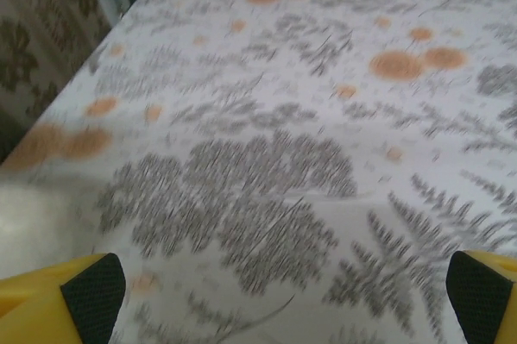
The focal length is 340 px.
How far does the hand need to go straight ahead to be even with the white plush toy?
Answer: 3.8 centimetres
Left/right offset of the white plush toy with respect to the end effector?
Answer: left: 10.0 centimetres
